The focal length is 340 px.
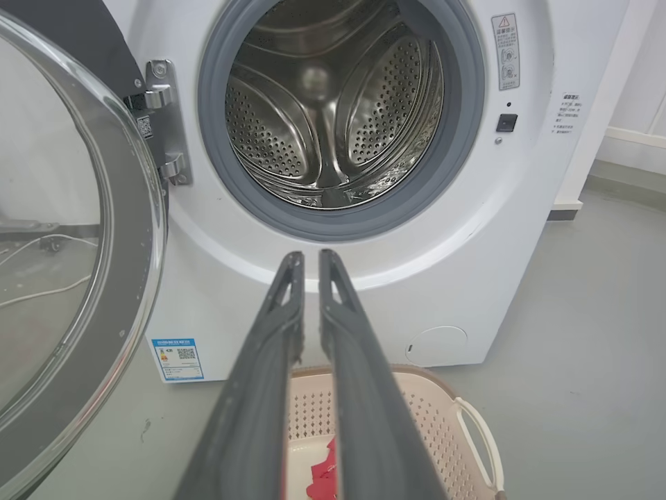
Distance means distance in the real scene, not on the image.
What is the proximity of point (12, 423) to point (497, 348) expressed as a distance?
800 millimetres

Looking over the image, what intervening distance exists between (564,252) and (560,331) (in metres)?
0.39

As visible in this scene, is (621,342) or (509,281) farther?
(621,342)

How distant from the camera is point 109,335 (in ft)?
0.93

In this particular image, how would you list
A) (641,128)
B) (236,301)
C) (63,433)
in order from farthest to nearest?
(641,128) → (236,301) → (63,433)

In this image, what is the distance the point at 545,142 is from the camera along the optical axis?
0.43 meters

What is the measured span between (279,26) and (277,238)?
1.437 ft

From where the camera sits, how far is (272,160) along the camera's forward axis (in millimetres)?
800

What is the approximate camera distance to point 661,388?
27.01 inches

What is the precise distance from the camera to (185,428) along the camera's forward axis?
57.5cm

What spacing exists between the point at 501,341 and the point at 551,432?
207 millimetres

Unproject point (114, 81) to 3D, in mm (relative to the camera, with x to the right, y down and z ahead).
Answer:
(-193, -148, 283)

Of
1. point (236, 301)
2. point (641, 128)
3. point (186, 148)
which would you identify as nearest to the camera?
point (186, 148)

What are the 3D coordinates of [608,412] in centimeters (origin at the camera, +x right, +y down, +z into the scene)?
(51.2, 30.2, 64.4)

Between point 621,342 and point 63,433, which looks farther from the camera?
point 621,342

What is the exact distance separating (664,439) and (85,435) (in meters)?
1.01

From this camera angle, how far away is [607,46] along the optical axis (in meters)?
0.38

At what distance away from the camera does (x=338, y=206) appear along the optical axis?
50.8 centimetres

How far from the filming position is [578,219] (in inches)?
50.16

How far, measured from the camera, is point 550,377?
0.70 meters

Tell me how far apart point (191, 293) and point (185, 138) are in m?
0.23

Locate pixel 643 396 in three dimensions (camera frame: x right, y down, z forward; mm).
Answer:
(607, 288, 672)
